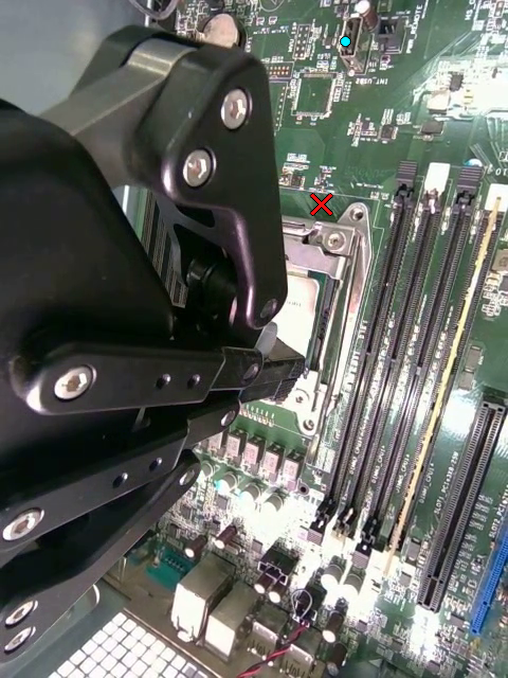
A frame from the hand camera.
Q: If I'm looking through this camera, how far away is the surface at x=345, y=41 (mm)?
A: 153 mm
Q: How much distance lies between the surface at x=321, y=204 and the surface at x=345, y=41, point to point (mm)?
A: 59 mm
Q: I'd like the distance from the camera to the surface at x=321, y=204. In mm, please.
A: 178 mm
